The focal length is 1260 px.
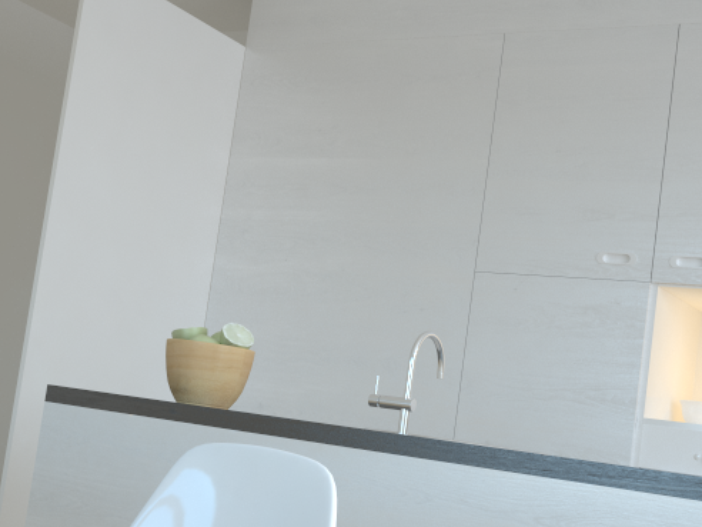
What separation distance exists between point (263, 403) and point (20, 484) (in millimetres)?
1021

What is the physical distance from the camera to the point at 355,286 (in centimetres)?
461

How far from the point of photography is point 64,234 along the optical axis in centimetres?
418

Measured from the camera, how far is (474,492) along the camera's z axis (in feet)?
7.68

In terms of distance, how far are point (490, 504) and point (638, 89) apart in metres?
2.28

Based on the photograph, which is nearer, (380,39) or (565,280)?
(565,280)

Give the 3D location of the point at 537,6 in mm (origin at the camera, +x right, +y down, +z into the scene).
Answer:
(641, -890, 4472)

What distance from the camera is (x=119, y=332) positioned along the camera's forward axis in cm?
445

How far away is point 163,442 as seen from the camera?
2693mm

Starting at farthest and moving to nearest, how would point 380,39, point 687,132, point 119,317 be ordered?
point 380,39, point 119,317, point 687,132

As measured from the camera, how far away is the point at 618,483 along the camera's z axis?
2.22 meters

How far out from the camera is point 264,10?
5037 millimetres

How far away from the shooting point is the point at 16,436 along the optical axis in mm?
4017

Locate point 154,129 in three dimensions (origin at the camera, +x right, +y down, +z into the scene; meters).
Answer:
(-0.71, -0.49, 4.57)

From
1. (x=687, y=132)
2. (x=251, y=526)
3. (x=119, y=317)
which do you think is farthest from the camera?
(x=119, y=317)

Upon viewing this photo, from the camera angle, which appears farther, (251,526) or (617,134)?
(617,134)

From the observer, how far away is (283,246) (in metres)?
4.79

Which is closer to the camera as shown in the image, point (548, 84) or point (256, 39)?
point (548, 84)

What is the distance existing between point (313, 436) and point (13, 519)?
1.88 metres

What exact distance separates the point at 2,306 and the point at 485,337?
8.34ft

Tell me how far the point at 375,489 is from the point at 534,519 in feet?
1.05

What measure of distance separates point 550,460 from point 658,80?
2.25 meters

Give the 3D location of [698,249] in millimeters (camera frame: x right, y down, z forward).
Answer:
(1081, -43, 4057)
